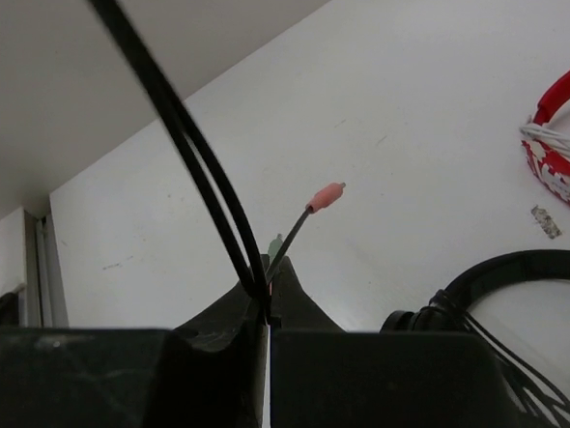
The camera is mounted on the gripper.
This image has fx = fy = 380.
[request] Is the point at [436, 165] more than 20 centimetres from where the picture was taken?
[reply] Yes.
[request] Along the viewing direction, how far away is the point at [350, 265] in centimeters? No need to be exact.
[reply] 32 centimetres.
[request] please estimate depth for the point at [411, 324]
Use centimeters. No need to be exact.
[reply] 20 centimetres.
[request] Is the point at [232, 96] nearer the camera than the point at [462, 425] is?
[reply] No.
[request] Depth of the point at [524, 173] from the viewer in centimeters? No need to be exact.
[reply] 31 centimetres.
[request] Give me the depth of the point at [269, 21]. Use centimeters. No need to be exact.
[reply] 65 centimetres.
